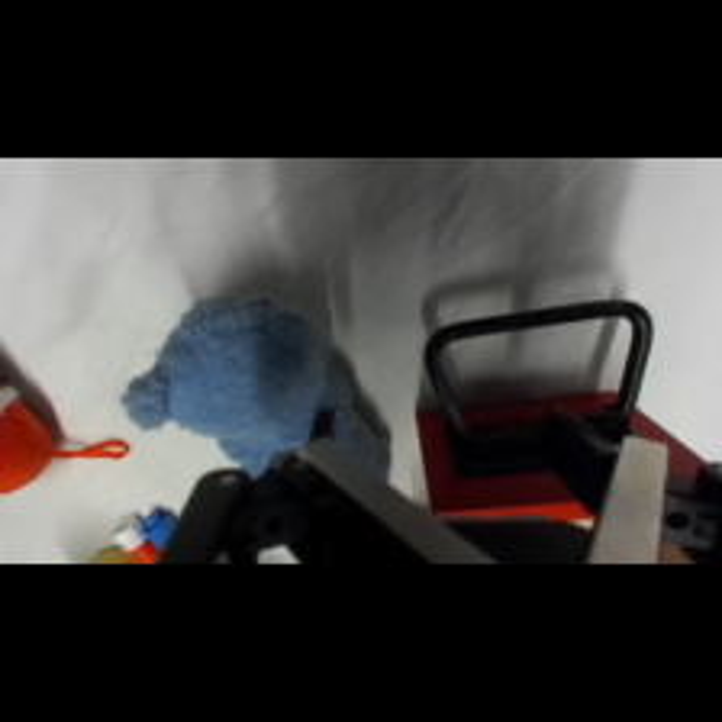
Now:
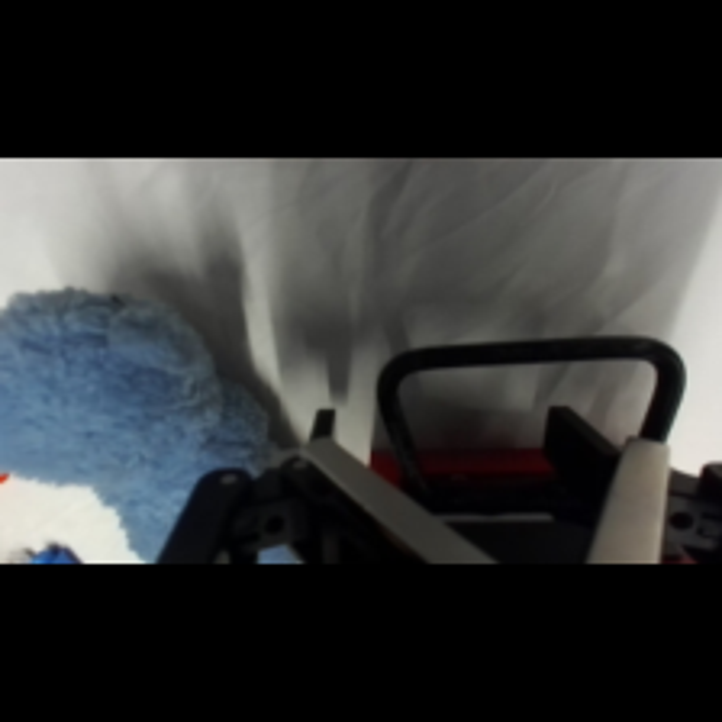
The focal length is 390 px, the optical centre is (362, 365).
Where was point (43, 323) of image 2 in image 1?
[226, 320]
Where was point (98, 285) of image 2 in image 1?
[218, 291]
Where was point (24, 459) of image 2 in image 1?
[208, 415]
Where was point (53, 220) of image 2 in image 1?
[188, 243]
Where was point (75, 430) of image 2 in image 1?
[246, 393]
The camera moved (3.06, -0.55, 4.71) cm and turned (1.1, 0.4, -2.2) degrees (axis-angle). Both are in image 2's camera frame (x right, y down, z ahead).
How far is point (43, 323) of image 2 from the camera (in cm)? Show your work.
Match in image 1: (226, 320)
Lens distortion: small
Corrected for the turn = (226, 320) rotated by (-1.1, -0.4, 2.2) degrees = (225, 322)
Parallax in x = 225 - 43 = 182 px
Pixels from centre = 225 - 362 = -137 px
Depth = (focal length × move right - pixels from centre × move ahead) / parallax = (390 × 3.06 - (-137) × 4.71) / 182 = (1193.4 - (-645.27)) / 182 = 1838.67 / 182 = 10.1 cm
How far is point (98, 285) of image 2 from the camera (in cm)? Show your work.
Match in image 1: (218, 291)
Lens distortion: small
Corrected for the turn = (218, 291) rotated by (-1.1, -0.4, 2.2) degrees = (218, 293)
Parallax in x = 218 - 98 = 120 px
Pixels from centre = 218 - 362 = -144 px
Depth = (focal length × move right - pixels from centre × move ahead) / parallax = (390 × 3.06 - (-144) × 4.71) / 120 = (1193.4 - (-678.24)) / 120 = 1871.64 / 120 = 15.6 cm
